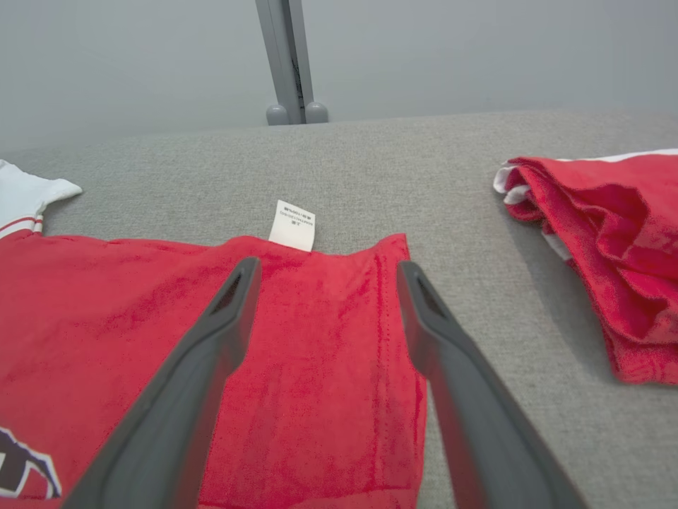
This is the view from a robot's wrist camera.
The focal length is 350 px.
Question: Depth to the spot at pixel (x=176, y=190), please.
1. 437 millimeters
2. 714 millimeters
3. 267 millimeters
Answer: 3

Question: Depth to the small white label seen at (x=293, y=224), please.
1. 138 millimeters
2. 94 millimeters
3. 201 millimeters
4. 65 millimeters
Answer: 3

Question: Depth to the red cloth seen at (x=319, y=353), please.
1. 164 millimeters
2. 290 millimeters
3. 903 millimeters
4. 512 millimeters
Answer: 1

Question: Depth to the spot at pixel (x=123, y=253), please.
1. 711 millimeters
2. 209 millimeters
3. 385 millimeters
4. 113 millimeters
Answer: 2

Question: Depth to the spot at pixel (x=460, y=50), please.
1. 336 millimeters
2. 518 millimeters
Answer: 2

